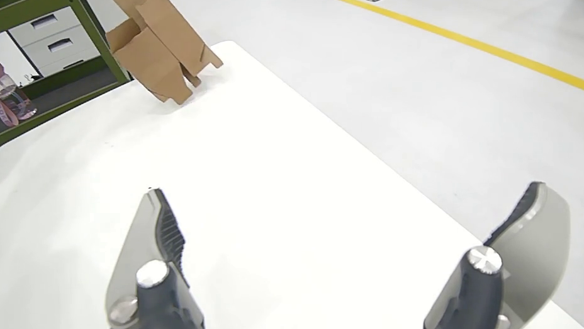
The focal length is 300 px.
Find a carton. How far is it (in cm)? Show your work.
Position in the image: (155, 43)
Endpoints: (121, 64), (180, 14)
Size in pixels = sqrt((180 - 121)^2 + (64 - 14)^2) = 77 px
Actual size: about 14.9 cm
Depth = focal length * actual size / size in pixels = 300 * 14.9 / 77 = 58.1 cm
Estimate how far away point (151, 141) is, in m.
0.538
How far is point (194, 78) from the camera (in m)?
0.613
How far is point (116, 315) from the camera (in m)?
0.077
